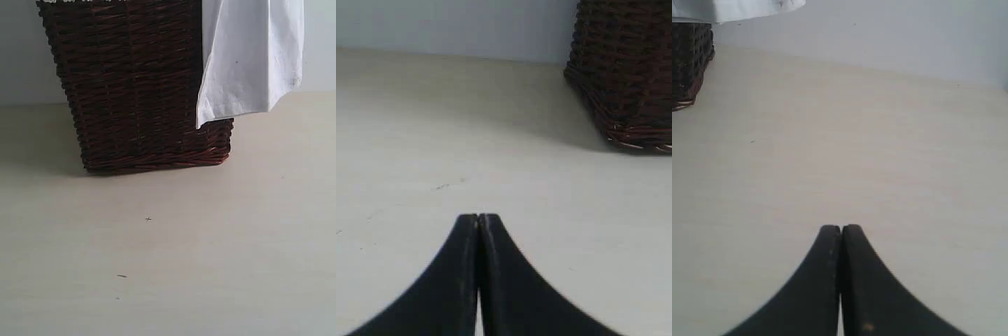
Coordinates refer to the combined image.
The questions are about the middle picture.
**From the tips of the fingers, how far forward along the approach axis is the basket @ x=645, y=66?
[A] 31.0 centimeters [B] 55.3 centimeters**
[A] 31.0 centimeters

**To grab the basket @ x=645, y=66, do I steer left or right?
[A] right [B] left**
[A] right

